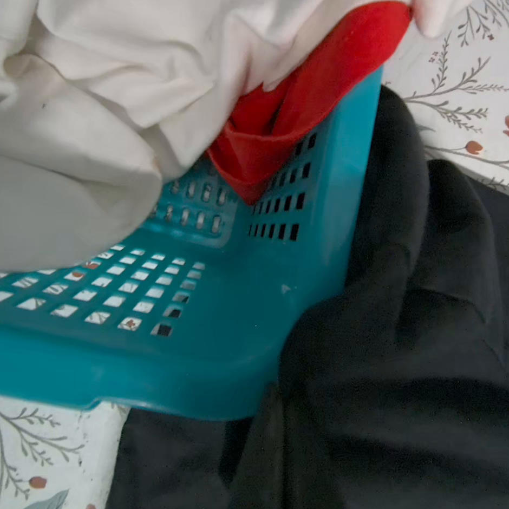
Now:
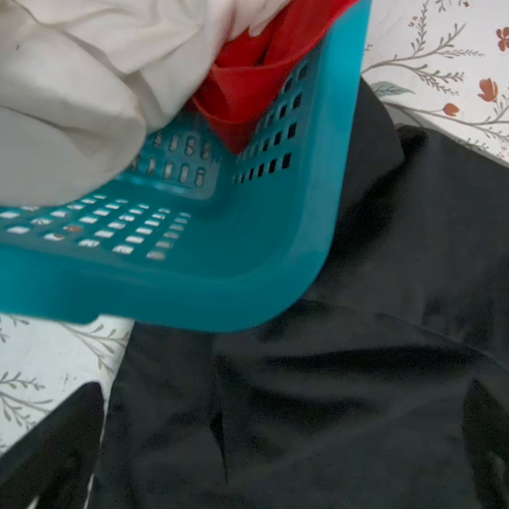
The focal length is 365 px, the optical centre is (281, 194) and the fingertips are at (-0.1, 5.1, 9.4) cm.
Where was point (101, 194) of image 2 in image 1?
[119, 245]
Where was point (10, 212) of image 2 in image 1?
[27, 279]
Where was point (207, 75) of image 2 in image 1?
[221, 131]
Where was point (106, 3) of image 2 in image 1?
[126, 62]
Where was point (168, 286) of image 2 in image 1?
[171, 370]
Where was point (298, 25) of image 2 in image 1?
[309, 90]
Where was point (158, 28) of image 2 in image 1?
[176, 83]
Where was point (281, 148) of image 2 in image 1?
[290, 215]
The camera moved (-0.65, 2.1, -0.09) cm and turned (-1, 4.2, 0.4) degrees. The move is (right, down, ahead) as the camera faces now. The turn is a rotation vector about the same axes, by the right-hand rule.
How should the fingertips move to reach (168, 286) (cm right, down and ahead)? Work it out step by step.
In image 1: (171, 370)
Lens distortion: small
Corrected for the turn = (171, 370) rotated by (1, -4.2, -0.4) degrees = (143, 367)
Shift in y = 367 - 286 = 81 px
Pixels from centre = 367 - 194 = 173 px
Depth = (focal length * move down - pixels from centre * move ahead) / shift = (365 * 2.1 - 173 * (-0.09)) / 81 = (766.5 - (-15.57)) / 81 = 782.07 / 81 = 9.7 cm
Right of the camera = (x - centre x) * depth / focal length = (168 - 281) * 9.7 / 365 = -3.0 cm
Down from the camera = (y - centre y) * depth / focal length = (286 - 194) * 9.7 / 365 = 2.4 cm
From the fingertips = (right, down, depth) - fingertips = (-3.0, 2.4, 9.7) - (-0.1, 5.1, 9.4) = (-2.9, -2.7, 0.3) cm
Would closing now pinch that exact spot? no
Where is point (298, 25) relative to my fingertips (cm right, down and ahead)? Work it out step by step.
In image 1: (309, 90)
Lens distortion: small
Corrected for the turn = (309, 90) rotated by (1, -4.2, -0.4) degrees = (282, 83)
Shift in y = 83 - 25 = 58 px
Pixels from centre = 83 - 194 = -111 px
Depth = (focal length * move down - pixels from centre * move ahead) / shift = (365 * 2.1 - (-111) * (-0.09)) / 58 = (766.5 - 9.99) / 58 = 756.51 / 58 = 13.0 cm
Right of the camera: about 0.6 cm
Down from the camera: about -5.7 cm
From the fingertips = (right, down, depth) - fingertips = (0.6, -5.7, 13.0) - (-0.1, 5.1, 9.4) = (0.7, -10.8, 3.6) cm
Would closing now pinch that exact spot? no
